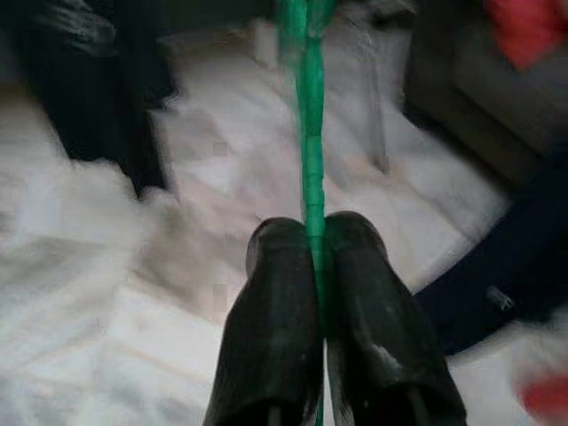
Query: What margin of depth does pixel x=278, y=183 have over pixel x=357, y=280?
Result: 37.6 inches
Query: Is pixel x=144, y=369 less than 56 inches out from the lens?
Result: yes
Query: what is distance of pixel x=223, y=198 to the camera
Result: 38.4 inches
Query: What's the z-distance of pixel x=138, y=134 from the camera?
Result: 27.4 inches
Query: How far do you reckon pixel x=223, y=198 is from pixel x=278, y=183?
Result: 6.3 inches
Query: closest to cam between pixel x=145, y=326 and pixel x=114, y=412?
Result: pixel x=114, y=412
Query: Estimate how far pixel x=145, y=326 lies from pixel x=138, y=134 in the physical scene.
Result: 16.0 inches
